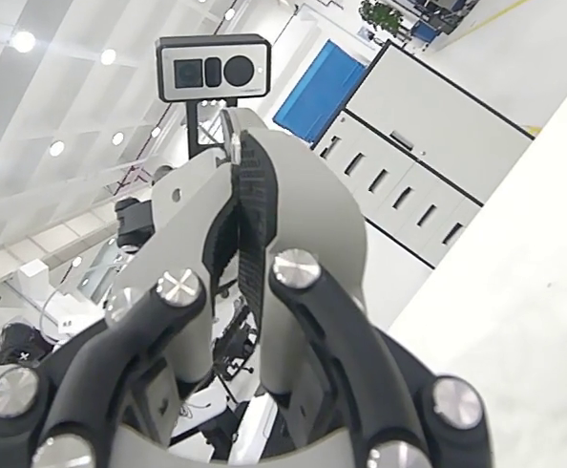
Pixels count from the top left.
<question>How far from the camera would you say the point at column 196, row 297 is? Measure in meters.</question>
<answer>Approximately 0.09 metres</answer>
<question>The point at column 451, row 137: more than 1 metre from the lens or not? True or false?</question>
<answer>True</answer>
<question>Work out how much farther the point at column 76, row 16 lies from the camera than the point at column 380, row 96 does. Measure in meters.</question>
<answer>Approximately 1.55 metres</answer>
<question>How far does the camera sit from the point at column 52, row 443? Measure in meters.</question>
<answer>Approximately 0.06 metres</answer>
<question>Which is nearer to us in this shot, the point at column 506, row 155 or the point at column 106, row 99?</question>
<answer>The point at column 506, row 155</answer>
